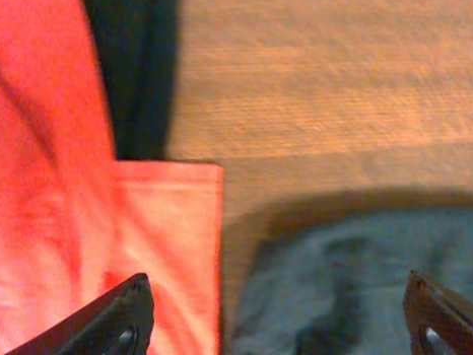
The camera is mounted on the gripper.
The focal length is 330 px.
Operator: do i go right to grab the red cloth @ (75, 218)?
Robot: no
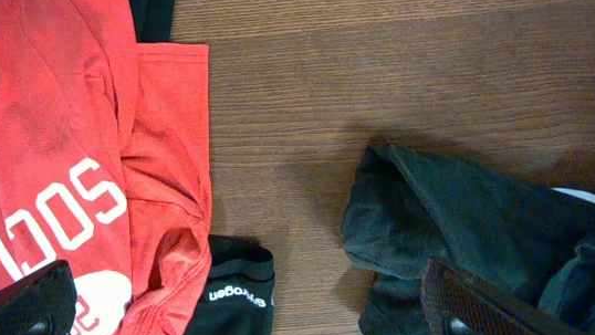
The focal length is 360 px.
Operator: do i go right to grab the red cloth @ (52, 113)?
Robot: no
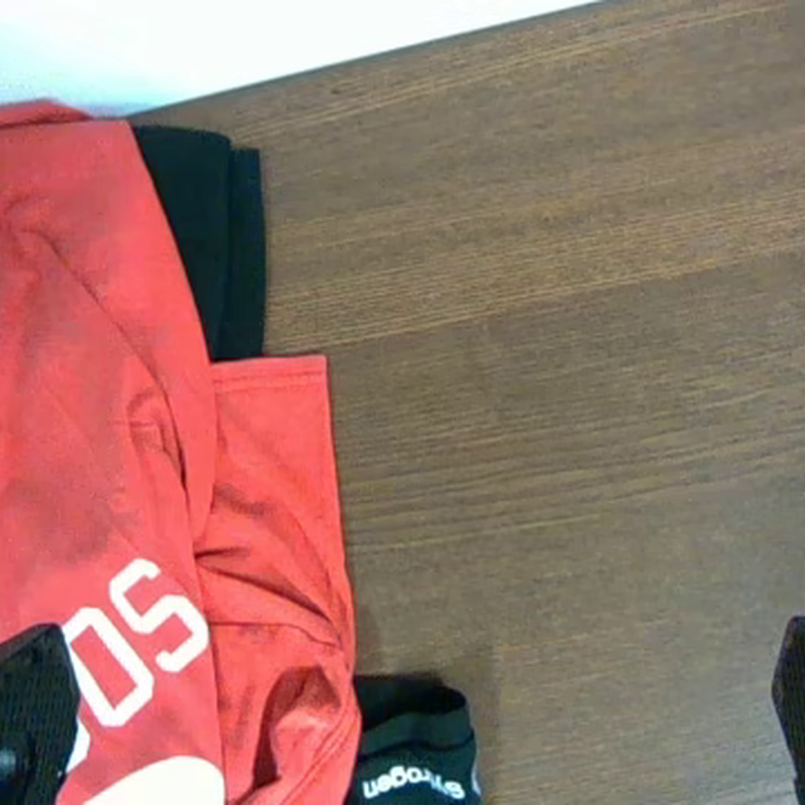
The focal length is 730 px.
Operator: do i go right to grab the red cloth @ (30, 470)?
Robot: no
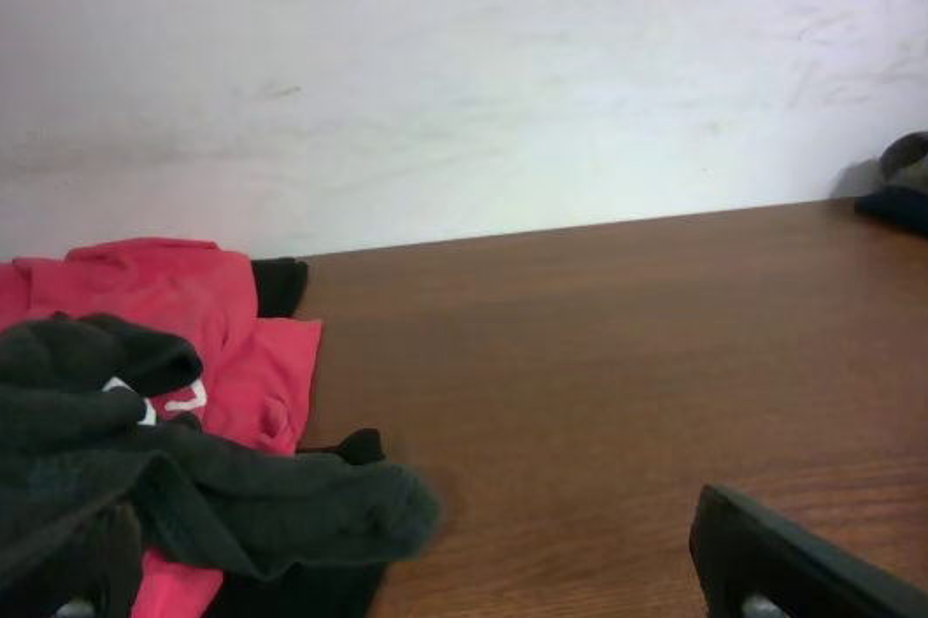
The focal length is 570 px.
Operator: do i go right to grab the black cloth @ (0, 445)?
Robot: no
